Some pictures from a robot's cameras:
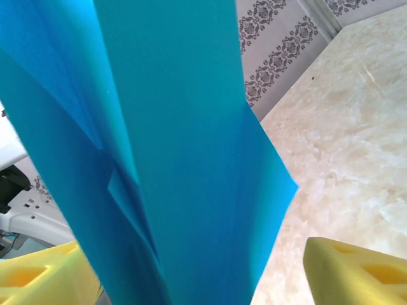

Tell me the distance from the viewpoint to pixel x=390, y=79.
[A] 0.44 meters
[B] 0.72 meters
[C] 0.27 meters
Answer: A
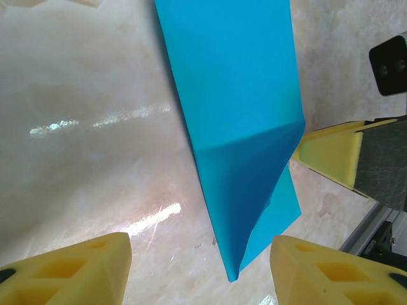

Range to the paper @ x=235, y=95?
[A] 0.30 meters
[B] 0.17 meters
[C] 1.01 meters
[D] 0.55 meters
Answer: B
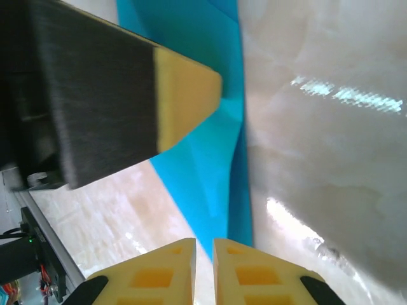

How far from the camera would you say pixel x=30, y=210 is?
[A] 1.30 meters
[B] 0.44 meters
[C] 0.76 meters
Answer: B
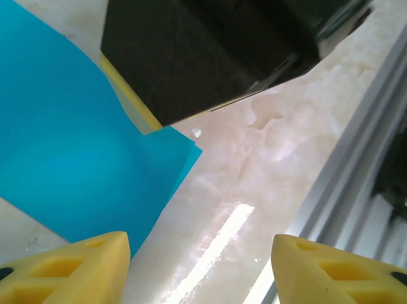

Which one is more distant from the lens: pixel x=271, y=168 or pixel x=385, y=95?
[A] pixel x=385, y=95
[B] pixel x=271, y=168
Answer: A
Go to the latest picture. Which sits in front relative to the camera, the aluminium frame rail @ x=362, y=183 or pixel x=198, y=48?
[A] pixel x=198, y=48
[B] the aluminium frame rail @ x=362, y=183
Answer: A
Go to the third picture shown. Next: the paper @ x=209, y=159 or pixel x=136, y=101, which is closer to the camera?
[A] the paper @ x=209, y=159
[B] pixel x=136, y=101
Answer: B
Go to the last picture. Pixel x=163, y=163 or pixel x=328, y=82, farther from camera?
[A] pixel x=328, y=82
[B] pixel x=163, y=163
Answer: A
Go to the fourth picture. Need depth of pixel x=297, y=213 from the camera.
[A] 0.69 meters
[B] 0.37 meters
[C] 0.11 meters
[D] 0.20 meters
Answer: D
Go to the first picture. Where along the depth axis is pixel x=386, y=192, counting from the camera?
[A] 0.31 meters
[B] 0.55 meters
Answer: A
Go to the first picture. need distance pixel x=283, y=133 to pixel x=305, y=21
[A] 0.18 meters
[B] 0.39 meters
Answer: B
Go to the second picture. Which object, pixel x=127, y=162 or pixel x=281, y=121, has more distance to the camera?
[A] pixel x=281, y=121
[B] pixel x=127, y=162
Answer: A
